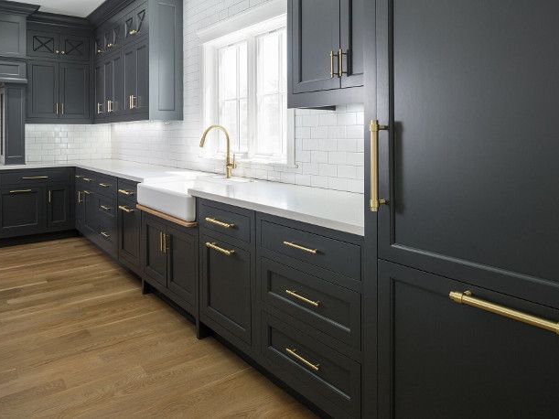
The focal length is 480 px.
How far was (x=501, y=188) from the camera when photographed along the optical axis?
1.25 meters

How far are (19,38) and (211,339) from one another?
4.47 meters

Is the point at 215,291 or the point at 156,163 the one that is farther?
the point at 156,163

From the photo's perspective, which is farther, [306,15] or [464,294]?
[306,15]

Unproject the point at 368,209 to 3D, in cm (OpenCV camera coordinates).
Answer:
(30, 0, 166)

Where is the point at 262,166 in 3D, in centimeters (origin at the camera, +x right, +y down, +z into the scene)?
(-13, -32, 359)

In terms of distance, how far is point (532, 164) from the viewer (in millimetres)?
1182

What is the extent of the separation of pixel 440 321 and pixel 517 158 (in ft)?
1.75

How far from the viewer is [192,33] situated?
4371 millimetres

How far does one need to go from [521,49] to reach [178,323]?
2.70 meters

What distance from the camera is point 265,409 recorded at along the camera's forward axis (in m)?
2.23

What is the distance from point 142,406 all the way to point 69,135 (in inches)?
196

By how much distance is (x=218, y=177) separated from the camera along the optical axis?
3.92 metres

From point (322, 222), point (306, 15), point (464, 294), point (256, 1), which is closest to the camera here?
point (464, 294)

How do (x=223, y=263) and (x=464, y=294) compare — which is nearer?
(x=464, y=294)

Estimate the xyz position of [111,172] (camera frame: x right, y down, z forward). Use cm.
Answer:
(-154, -34, 444)

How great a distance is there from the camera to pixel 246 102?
3.85 metres

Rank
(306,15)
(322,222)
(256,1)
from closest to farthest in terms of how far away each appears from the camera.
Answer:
(322,222) → (306,15) → (256,1)

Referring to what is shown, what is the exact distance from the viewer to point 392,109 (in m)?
1.53

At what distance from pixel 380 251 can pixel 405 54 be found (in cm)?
63

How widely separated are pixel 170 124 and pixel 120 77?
2.78 feet

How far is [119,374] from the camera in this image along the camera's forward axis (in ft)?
8.41

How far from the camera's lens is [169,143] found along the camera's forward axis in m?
4.93
